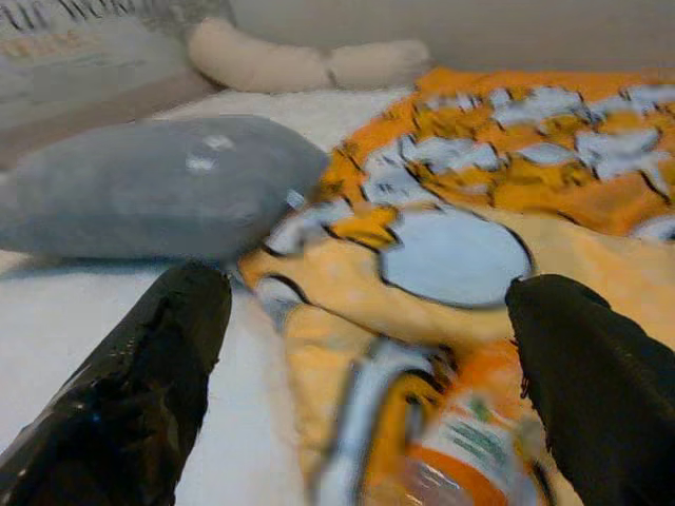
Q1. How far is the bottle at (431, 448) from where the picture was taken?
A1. roughly 20.7cm

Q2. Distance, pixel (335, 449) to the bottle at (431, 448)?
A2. roughly 5.6cm

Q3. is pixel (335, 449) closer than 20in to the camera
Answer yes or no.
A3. yes

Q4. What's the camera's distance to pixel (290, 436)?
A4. roughly 28.8cm

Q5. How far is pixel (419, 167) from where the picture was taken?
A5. roughly 58.7cm

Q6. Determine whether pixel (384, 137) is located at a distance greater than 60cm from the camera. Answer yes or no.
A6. yes

